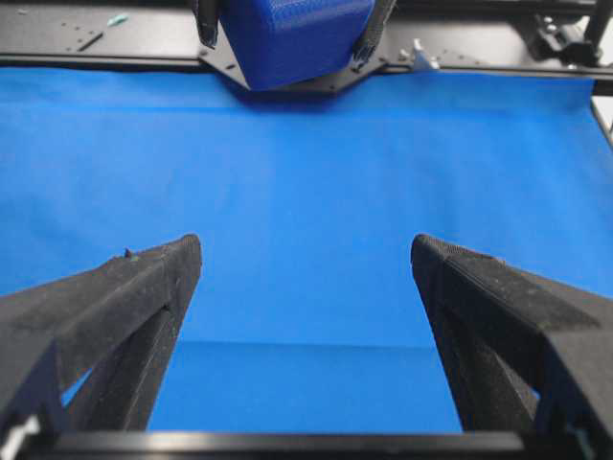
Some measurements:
<question>Is the block seen at column 292, row 39 nearer the camera than the black base plate seen at column 97, row 39 is? Write 1 for yes and 0 for no.</question>
<answer>1</answer>
<question>Please report the distance between the lens and the spot at column 563, row 349. [cm]</question>
<answer>8.9 centimeters.</answer>
<question>Is the spot at column 141, row 95 more in the foreground than the spot at column 187, row 217? Write 1 for yes and 0 for no.</question>
<answer>0</answer>
<question>dist the block seen at column 292, row 39 to the black base plate seen at column 97, row 39, in cm?</question>
<answer>29.1 centimeters.</answer>
<question>What is the depth value of the spot at column 426, row 91, in cm?</question>
<answer>61.9 centimeters.</answer>
<question>Depth comparison between the spot at column 250, row 375 and the spot at column 31, row 424: which is farther?</question>
<answer>The spot at column 250, row 375.</answer>
<question>the depth at the spot at column 348, row 188, in cm?</question>
<answer>54.0 centimeters.</answer>
